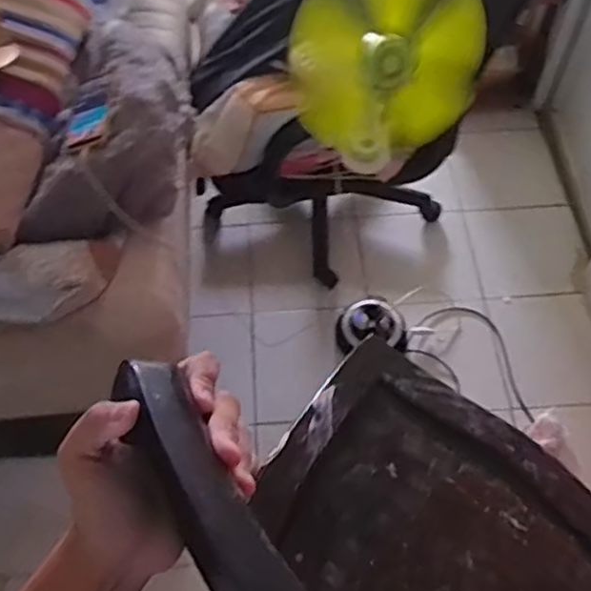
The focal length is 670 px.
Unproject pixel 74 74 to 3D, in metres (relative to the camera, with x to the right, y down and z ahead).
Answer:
(-0.394, -0.395, 1.179)

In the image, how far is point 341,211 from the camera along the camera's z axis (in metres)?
2.140

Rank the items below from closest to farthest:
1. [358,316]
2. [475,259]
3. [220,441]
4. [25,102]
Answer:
[220,441] → [25,102] → [358,316] → [475,259]

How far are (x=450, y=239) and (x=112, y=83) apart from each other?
1124 mm

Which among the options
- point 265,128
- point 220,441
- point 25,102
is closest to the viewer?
point 220,441

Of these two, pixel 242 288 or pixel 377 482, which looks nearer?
pixel 377 482

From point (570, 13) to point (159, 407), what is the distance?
2001mm

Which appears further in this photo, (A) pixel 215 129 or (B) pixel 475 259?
(B) pixel 475 259

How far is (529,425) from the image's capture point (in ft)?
5.336

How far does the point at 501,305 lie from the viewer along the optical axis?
6.066 ft

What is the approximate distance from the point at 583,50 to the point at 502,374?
995mm

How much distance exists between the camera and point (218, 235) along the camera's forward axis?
201.3cm

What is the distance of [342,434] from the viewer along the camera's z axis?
0.723 meters

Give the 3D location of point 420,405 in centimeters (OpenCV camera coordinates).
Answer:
(14.0, 12.3, 76.0)

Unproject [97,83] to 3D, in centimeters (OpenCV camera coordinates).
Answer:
(-35.8, -38.4, 119.7)

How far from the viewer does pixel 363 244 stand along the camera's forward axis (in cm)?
191.1

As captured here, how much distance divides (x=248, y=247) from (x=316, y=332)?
41.3cm

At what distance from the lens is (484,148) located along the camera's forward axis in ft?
7.111

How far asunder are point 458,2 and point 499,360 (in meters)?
0.972

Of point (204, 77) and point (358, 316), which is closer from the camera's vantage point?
point (204, 77)

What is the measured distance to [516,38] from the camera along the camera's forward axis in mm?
2070

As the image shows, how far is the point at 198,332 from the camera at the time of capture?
177.5cm

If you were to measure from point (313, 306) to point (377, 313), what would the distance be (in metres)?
0.185
